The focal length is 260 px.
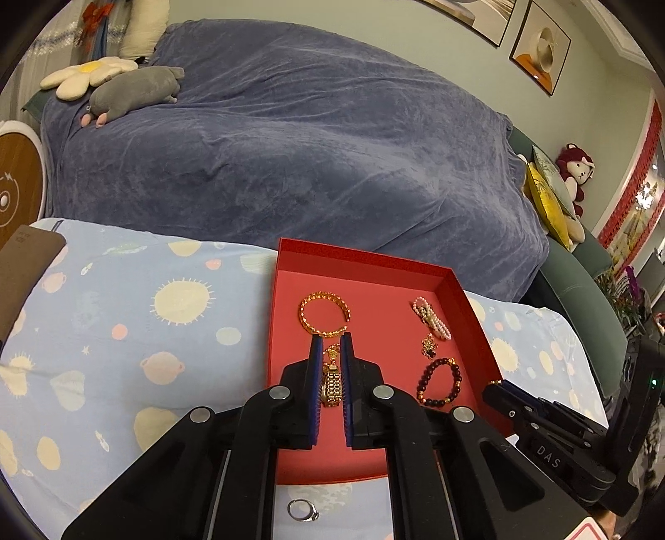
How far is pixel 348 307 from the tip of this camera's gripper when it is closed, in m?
0.170

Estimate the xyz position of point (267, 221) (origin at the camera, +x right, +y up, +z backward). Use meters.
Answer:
(-0.190, 0.166, -0.705)

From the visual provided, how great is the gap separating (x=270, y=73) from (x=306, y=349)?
3.523 ft

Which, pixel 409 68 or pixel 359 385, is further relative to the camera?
pixel 409 68

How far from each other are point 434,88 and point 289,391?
143.6 cm

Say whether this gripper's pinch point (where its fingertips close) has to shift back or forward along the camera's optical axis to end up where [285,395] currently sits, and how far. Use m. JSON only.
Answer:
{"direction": "back", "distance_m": 0.052}

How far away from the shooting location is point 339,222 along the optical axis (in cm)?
72.9

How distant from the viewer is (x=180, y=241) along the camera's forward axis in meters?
0.281

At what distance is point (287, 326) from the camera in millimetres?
256

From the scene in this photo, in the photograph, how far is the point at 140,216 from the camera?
62.9cm

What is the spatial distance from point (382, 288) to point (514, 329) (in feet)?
0.917

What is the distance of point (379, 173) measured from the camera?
70.6cm

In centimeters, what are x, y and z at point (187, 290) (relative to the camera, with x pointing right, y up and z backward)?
(-15.7, -1.2, -24.4)

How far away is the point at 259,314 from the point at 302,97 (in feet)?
3.084

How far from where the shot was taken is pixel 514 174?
1.106m

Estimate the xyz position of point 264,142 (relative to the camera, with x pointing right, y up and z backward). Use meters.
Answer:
(-0.196, 0.384, -0.630)

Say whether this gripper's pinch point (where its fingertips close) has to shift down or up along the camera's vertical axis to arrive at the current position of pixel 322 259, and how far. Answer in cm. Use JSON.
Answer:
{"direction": "up", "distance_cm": 5.8}

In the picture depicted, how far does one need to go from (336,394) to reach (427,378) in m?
0.109

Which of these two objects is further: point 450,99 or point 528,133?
point 528,133

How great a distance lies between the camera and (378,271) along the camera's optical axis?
326mm

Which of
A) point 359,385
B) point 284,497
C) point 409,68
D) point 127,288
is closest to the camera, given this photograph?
point 359,385

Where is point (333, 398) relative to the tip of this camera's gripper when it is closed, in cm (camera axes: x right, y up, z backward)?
(0.0, -6.8, -7.6)

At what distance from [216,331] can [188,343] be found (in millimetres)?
30

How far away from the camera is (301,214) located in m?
0.707

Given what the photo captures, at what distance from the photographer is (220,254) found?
29.4 cm

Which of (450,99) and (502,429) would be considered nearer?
(502,429)

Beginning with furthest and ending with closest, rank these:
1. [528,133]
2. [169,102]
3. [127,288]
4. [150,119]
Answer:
[528,133] > [169,102] > [150,119] > [127,288]
